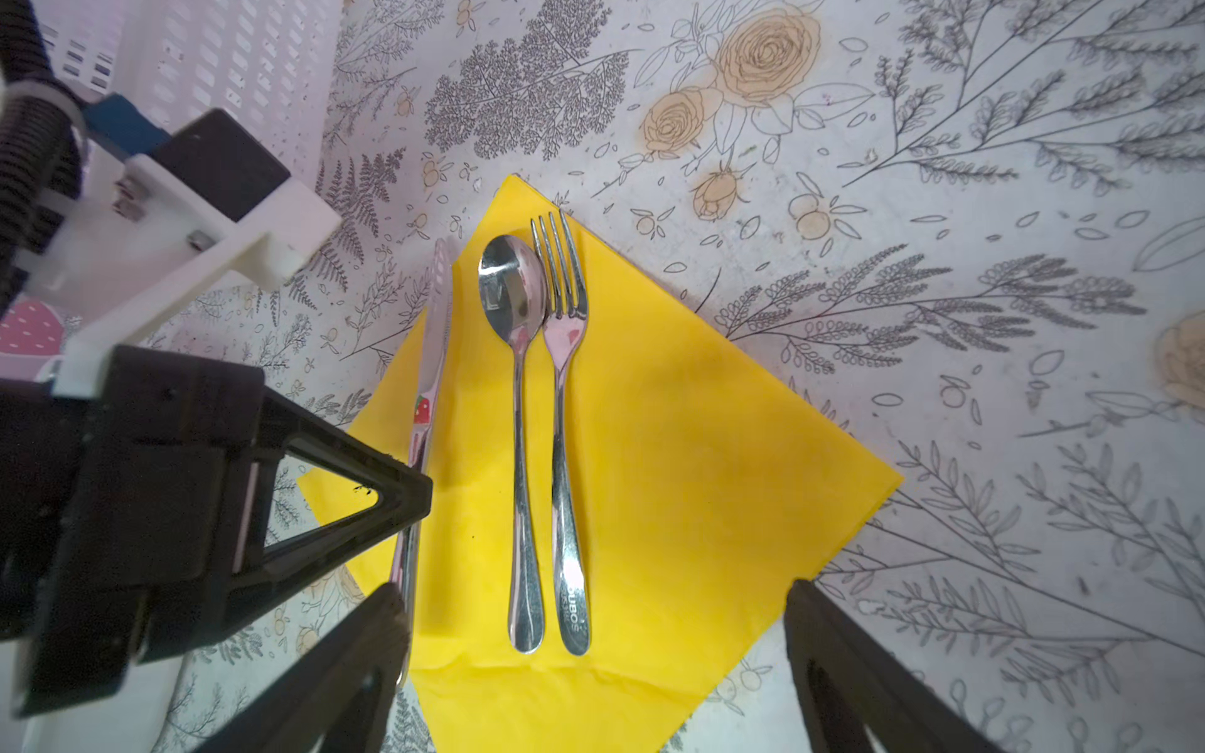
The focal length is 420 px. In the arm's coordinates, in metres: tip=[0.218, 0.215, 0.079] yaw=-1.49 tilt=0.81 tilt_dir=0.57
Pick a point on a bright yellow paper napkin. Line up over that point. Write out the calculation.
Bright yellow paper napkin: pixel (725, 490)
Spot straight below the gripper: (672, 555)
Error right in the picture ≈ 0.021 m
Error up in the picture ≈ 0.021 m
Picture right, in the arm's axes = (cos(yaw), sin(yaw)) = (cos(-1.49), sin(-1.49)) = (0.081, -0.997)
Picture up, in the arm's axes = (-sin(yaw), cos(yaw)) = (0.997, 0.081)
Move = error right × picture right + error up × picture up = 0.021 × (0.081, -0.997) + 0.021 × (0.997, 0.081) = (0.023, -0.019) m
Goal = tip + move = (0.218, 0.215) + (0.023, -0.019) = (0.241, 0.196) m
Distance to move = √(0.023² + (-0.019)²) = 0.030 m
Lined up already (within 0.02 m)? 0.030 ≥ 0.02, so no
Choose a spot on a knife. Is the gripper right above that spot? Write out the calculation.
Knife: pixel (437, 331)
Spot straight below the gripper: (672, 555)
Error right in the picture ≈ -0.116 m
Error up in the picture ≈ 0.093 m
Picture right, in the arm's axes = (cos(yaw), sin(yaw)) = (cos(-1.49), sin(-1.49)) = (0.081, -0.997)
Picture up, in the arm's axes = (-sin(yaw), cos(yaw)) = (0.997, 0.081)
Move = error right × picture right + error up × picture up = -0.116 × (0.081, -0.997) + 0.093 × (0.997, 0.081) = (0.083, 0.123) m
Goal = tip + move = (0.218, 0.215) + (0.083, 0.123) = (0.301, 0.338) m
Distance to move = √(0.083² + 0.123²) = 0.148 m
Lined up (within 0.02 m)? 0.148 ≥ 0.02, so no
